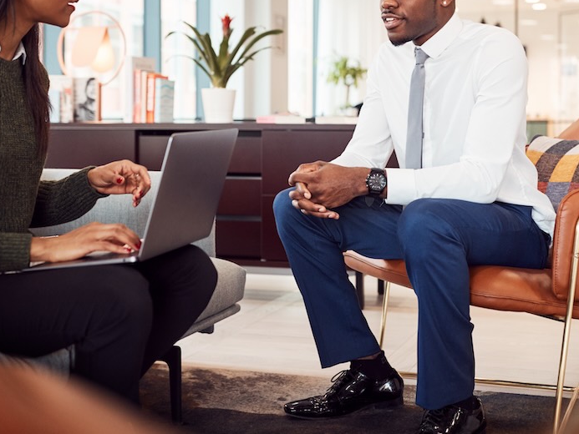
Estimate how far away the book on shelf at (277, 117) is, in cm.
396.9
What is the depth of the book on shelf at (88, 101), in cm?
418.4
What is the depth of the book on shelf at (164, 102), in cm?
419.9
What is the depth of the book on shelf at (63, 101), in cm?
413.3
